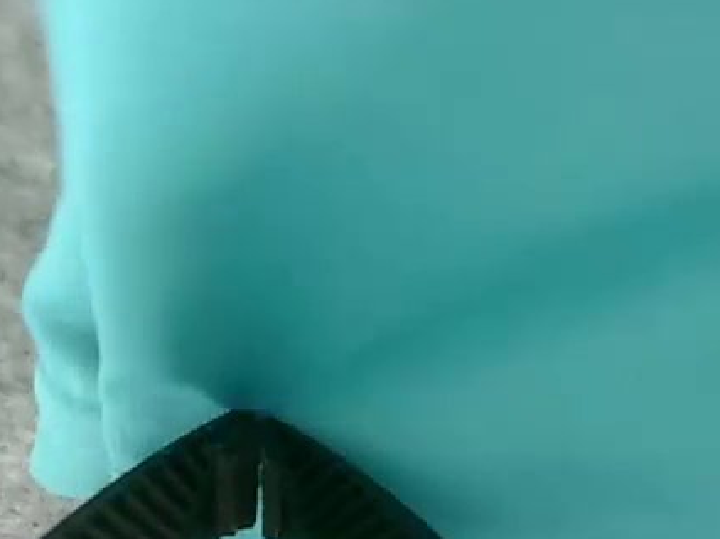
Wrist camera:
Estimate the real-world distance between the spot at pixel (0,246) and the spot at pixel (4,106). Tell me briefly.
1.0 inches

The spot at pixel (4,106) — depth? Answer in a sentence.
That's 4.4 inches.

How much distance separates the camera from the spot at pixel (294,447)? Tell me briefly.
Approximately 4.8 inches.

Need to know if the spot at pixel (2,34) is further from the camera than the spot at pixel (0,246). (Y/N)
N

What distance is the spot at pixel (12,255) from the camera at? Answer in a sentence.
The camera is 5.0 inches from the spot at pixel (12,255).

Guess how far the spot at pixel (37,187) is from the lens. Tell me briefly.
Estimated at 4.7 inches.

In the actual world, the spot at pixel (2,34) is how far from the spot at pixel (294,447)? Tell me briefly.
Estimated: 3.0 inches.

